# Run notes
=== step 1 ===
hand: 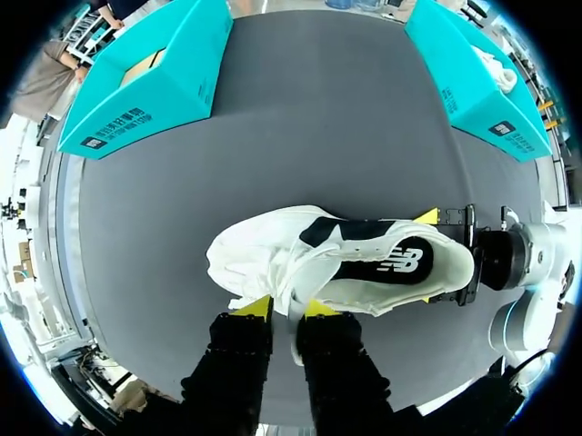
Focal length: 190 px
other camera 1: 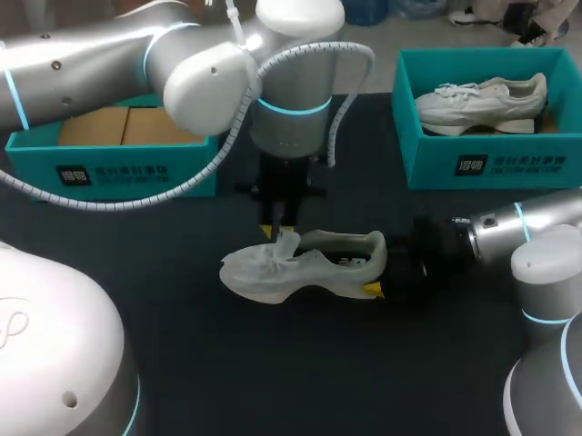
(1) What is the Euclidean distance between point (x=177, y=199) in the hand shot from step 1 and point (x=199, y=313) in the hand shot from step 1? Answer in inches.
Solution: My estimate is 7.3 inches.
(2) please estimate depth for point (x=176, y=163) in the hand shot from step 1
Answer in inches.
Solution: Roughly 10.1 inches.
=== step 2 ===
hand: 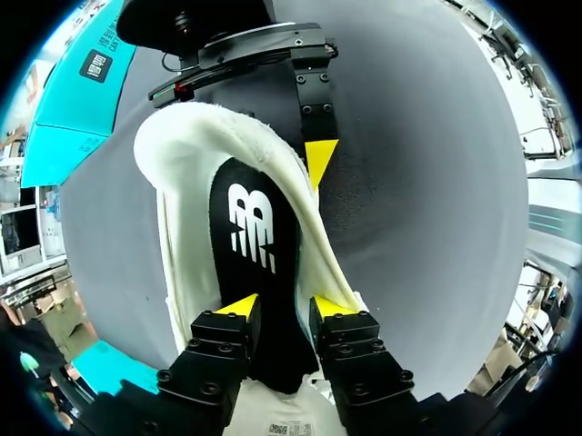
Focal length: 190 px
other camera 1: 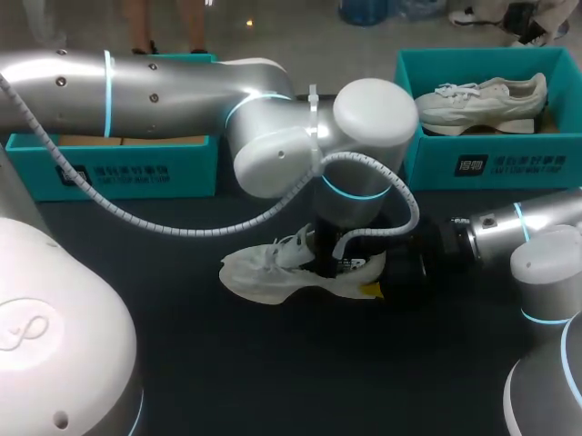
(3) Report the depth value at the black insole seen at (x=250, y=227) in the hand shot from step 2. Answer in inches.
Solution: The camera is 4.9 inches from the black insole seen at (x=250, y=227) in the hand shot from step 2.
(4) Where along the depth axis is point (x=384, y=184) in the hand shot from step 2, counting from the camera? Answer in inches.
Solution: 5.7 inches from the camera.
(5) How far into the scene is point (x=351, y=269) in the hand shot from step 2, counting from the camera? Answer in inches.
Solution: Close to 6.2 inches.
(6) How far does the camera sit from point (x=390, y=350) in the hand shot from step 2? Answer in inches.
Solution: It's roughly 6.5 inches from the lens.
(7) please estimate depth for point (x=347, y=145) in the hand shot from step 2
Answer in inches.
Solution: That's 5.7 inches.
